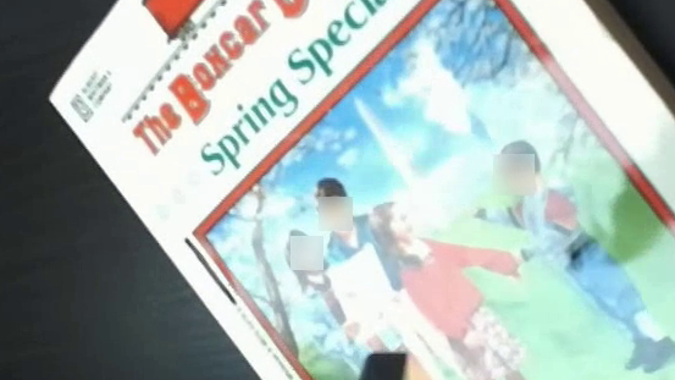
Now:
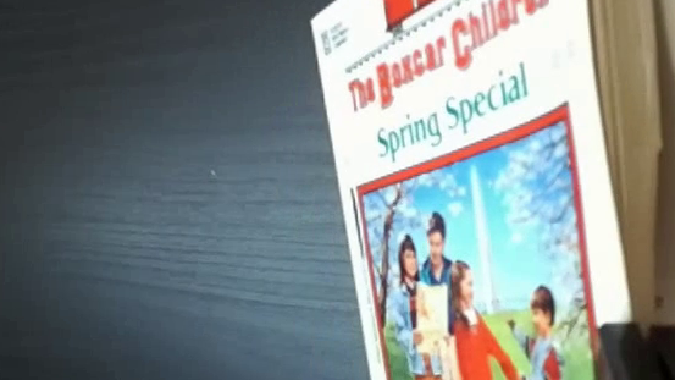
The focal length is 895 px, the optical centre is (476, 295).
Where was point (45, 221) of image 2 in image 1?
[47, 354]
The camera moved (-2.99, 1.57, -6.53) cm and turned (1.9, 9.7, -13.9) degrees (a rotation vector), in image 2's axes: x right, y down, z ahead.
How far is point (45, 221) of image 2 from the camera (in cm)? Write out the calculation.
Match in image 1: (47, 354)
Lens distortion: small
With the camera's turn undone = (47, 354) rotated by (-1.9, -9.7, 13.9) degrees = (-163, 256)
Parallax in x = -163 − 45 = -208 px
Pixels from centre = -163 − 476 = -639 px
Depth = (focal length × move right − pixels from centre × move ahead) / parallax = (895 × (-2.99) − (-639) × (-6.53)) / (-208) = (-2676.05 − 4172.67) / (-208) = -6848.72 / (-208) = 32.9 cm
